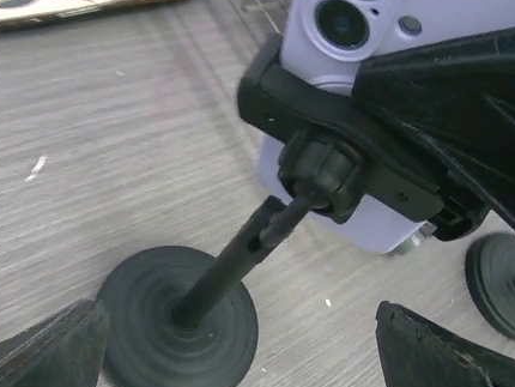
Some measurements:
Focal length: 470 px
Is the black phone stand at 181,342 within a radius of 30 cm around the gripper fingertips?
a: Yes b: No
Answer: a
